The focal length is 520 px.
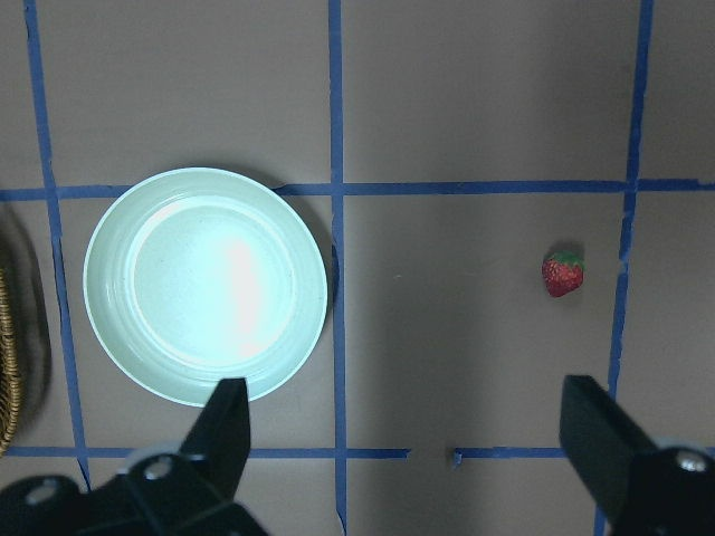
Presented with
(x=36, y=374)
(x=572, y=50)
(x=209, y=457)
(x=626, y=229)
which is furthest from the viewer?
(x=36, y=374)

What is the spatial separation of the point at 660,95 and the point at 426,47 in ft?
0.614

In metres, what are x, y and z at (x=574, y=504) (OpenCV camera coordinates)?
(0.191, 0.219, 0.477)

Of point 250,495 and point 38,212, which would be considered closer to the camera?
point 38,212

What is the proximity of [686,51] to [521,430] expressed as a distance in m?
0.335

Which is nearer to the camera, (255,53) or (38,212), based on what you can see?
(255,53)

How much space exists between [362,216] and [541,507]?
313 millimetres

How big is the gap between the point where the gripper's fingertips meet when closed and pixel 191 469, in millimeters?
73

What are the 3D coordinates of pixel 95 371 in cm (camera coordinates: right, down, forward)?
(-23.8, 9.3, 45.9)

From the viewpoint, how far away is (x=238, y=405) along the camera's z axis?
0.133 m

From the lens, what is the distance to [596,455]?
122mm

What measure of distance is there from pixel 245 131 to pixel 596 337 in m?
0.339

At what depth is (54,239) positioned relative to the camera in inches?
17.21

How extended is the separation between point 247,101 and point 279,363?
0.215 meters

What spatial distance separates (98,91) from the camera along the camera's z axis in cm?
41.3

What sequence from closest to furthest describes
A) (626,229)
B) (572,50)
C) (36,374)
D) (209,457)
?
1. (209,457)
2. (572,50)
3. (626,229)
4. (36,374)

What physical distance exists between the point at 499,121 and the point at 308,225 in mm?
174

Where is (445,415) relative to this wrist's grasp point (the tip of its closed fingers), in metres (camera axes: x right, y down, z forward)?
(0.058, 0.094, 0.303)

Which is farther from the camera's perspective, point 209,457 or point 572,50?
point 572,50

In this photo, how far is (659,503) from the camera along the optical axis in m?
0.080

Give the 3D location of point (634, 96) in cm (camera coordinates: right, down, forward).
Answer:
(20.9, -13.2, 40.7)

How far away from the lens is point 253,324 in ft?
1.451

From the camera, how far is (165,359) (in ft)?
1.460

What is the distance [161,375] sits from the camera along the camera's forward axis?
0.441 m

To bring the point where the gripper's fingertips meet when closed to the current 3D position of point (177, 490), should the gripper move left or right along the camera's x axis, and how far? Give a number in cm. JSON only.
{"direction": "left", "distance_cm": 4.5}

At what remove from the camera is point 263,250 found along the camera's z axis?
1.409ft

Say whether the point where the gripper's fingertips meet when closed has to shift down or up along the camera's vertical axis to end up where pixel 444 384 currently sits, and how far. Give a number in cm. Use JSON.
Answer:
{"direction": "down", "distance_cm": 6.5}
